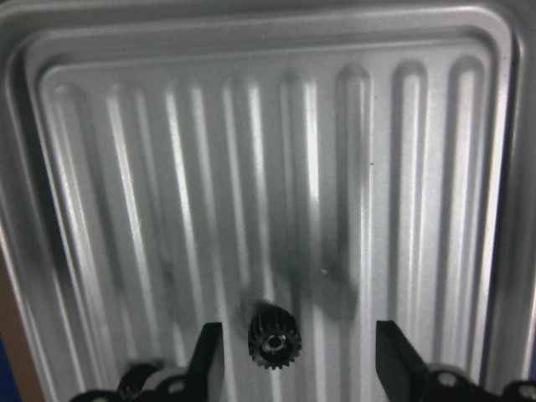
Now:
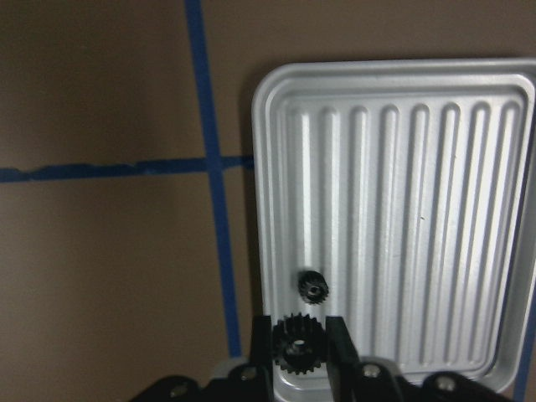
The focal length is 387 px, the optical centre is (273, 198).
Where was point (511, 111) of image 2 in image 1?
[468, 76]
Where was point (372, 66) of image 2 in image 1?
out of view
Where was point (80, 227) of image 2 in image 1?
out of view
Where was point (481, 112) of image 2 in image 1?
[412, 80]
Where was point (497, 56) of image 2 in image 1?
out of view
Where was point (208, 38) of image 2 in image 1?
out of view
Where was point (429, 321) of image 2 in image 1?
out of view
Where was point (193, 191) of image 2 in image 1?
out of view
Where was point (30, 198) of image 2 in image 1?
out of view
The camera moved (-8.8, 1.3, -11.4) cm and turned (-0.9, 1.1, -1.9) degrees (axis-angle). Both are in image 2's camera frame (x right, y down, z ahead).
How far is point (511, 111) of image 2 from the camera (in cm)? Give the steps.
Same point in image 1: (468, 76)
Lens distortion: small
Corrected for the turn = (468, 76) rotated by (0.9, -1.1, 1.9) degrees = (464, 77)
Shift in x = 464 - 511 = -47 px
Pixels from centre = 464 - 273 = 191 px
Depth = (focal length * move right - pixels from centre * move ahead) / shift = (387 * (-8.8) - 191 * (-11.4)) / (-47) = (-3405.6 - (-2177.4)) / (-47) = -1228.2 / (-47) = 26.1 cm
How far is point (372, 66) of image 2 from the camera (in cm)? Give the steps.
Same point in image 1: out of view, so can't triangulate
Depth by eye: about 23.6 cm
